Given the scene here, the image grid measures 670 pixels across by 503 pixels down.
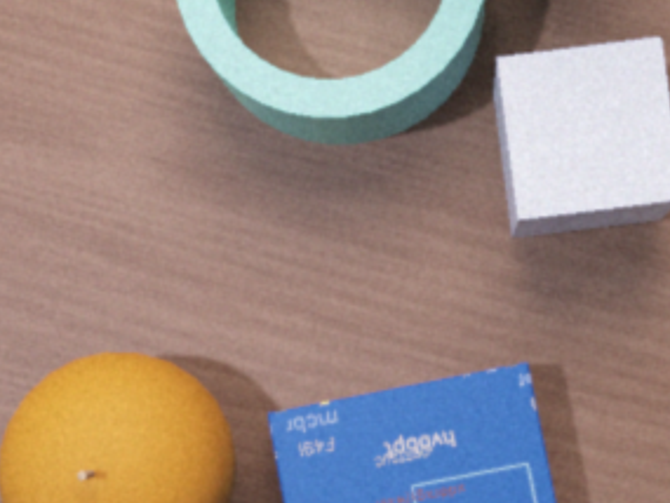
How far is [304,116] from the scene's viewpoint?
1.451ft

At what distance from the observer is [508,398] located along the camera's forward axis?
17.48 inches

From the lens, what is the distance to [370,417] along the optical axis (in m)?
0.447

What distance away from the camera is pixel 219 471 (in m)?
0.431

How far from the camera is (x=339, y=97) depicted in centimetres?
43.9

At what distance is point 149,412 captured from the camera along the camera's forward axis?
1.378ft

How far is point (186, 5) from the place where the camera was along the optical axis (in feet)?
1.465
